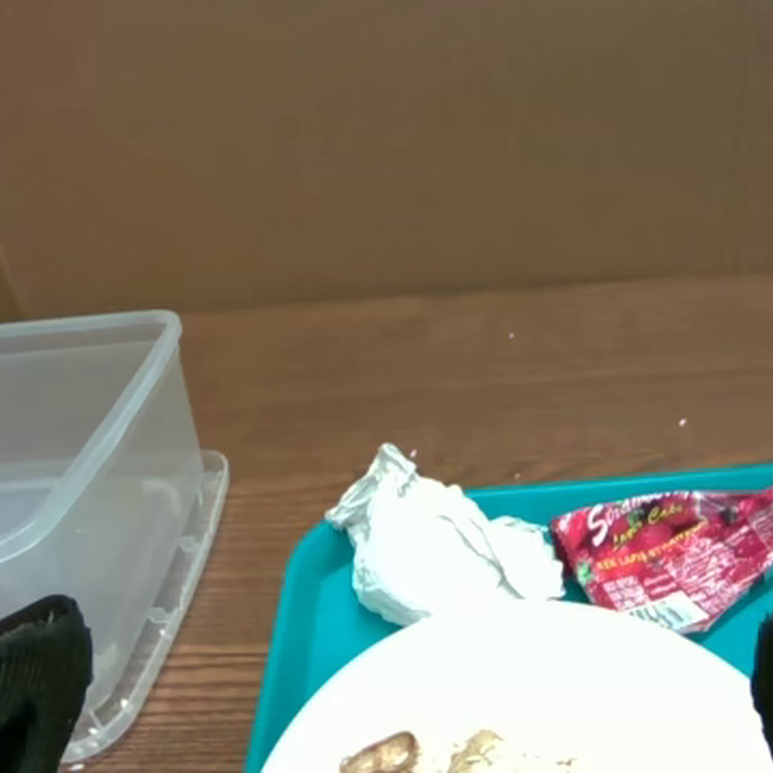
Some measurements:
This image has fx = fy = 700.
<question>The red wrapper sits on which side of the fingers, left or right? Answer in a sentence.</question>
<answer>Aligning the TCP with the red wrapper requires a shift to the right.</answer>
<question>how far is the red wrapper in front of gripper along the direction its pointing
Answer in a sentence.</question>
<answer>Along where the gripper points, the separation between its tips and the red wrapper is 6.7 in.</answer>
<question>Do I correct left or right to get aligned with the white plate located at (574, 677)? Answer in a sentence.</question>
<answer>To line up with the white plate, the gripper must shift right.</answer>
<question>Would moving the gripper 2 in in its pointing direction leave it still before the white plate?</question>
<answer>yep</answer>
